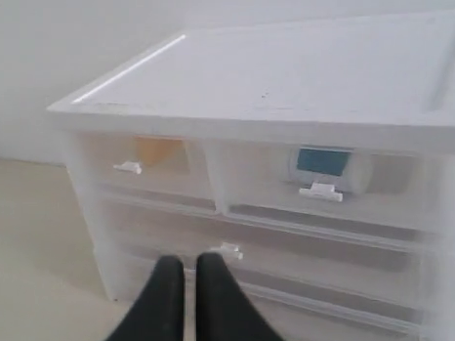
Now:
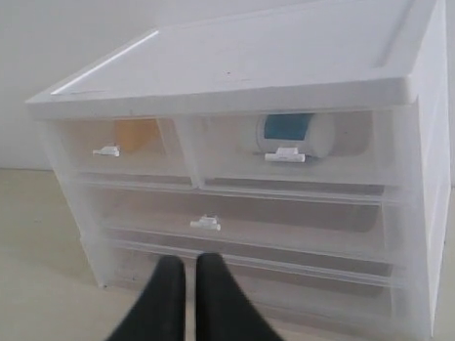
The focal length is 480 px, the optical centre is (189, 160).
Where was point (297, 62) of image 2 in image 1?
[337, 90]
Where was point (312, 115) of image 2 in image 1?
[353, 153]
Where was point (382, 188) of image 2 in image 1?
[422, 234]
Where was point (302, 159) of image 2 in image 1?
[339, 199]
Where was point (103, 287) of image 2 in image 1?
[114, 301]
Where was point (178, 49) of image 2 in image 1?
[206, 61]
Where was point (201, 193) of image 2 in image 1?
[224, 219]
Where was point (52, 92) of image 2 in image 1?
[74, 100]
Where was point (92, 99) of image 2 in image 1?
[117, 114]
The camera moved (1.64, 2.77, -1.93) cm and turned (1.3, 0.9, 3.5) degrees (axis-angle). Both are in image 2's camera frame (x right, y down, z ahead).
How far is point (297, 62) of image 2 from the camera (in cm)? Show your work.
Same point in image 1: (337, 90)
Lens distortion: small
With the camera's turn undone = (337, 90) rotated by (-1.3, -0.9, -3.5) degrees = (324, 93)
Disparity in y = 93 − 62 = 31 px
Pixels from centre = 93 − 160 = -67 px
Depth = (focal length × move down − pixels from centre × move ahead) / disparity = (480 × 2.77 − (-67) × (-1.93)) / 31 = (1329.6 − 129.31) / 31 = 1200.29 / 31 = 38.7 cm
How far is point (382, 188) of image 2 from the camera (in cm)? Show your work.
Same point in image 1: (422, 234)
Lens distortion: small
With the camera's turn undone = (422, 234) rotated by (-1.3, -0.9, -3.5) degrees = (418, 230)
Disparity in y = 230 − 188 = 42 px
Pixels from centre = 230 − 160 = 70 px
Depth = (focal length × move down − pixels from centre × move ahead) / disparity = (480 × 2.77 − 70 × (-1.93)) / 42 = (1329.6 − (-135.1)) / 42 = 1464.7 / 42 = 34.9 cm
